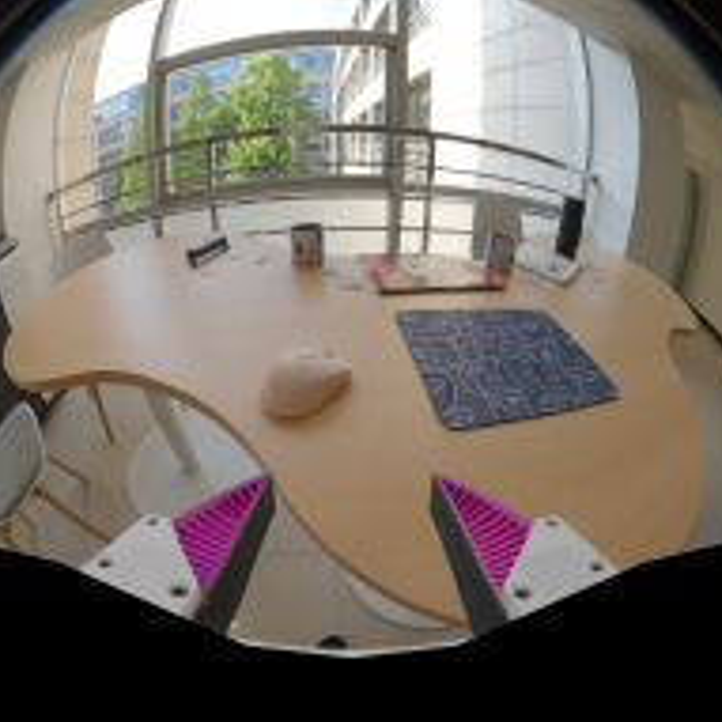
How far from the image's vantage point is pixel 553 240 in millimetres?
1122

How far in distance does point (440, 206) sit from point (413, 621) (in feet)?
7.085

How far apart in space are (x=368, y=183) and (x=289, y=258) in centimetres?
141.3

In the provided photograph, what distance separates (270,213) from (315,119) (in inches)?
26.00

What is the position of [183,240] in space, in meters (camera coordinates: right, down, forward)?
(-0.586, -0.401, 0.929)

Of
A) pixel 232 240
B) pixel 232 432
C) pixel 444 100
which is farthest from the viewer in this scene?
pixel 444 100

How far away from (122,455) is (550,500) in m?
1.513

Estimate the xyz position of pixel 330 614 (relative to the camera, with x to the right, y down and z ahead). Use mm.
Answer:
(-84, 755, 763)

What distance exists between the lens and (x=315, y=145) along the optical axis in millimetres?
1634

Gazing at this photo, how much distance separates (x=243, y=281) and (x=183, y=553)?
61.9cm

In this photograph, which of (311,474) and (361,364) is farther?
(361,364)

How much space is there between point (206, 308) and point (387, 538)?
48.0cm

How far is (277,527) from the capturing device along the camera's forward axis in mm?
999

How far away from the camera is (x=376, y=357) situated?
1.407 ft

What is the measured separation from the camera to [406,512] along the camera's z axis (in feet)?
0.835

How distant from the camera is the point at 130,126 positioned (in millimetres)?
1302

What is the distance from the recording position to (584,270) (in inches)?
32.34

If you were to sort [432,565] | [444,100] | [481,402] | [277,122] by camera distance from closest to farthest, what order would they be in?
[432,565] < [481,402] < [277,122] < [444,100]

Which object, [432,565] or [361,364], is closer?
[432,565]

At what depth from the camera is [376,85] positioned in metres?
1.464

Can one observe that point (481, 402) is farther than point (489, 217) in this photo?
No

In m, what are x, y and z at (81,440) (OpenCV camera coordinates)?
(-1.366, 0.396, 1.133)

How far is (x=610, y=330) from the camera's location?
525 millimetres
